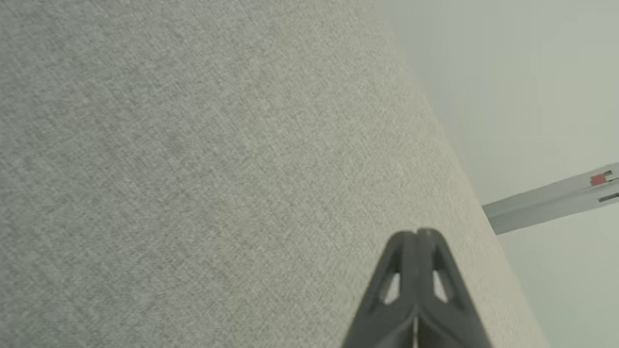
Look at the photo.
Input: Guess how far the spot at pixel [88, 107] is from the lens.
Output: Maybe 176 mm.
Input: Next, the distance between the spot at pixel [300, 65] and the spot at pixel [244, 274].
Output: approx 135 mm
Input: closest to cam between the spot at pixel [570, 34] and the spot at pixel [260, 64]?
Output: The spot at pixel [260, 64] is nearer.
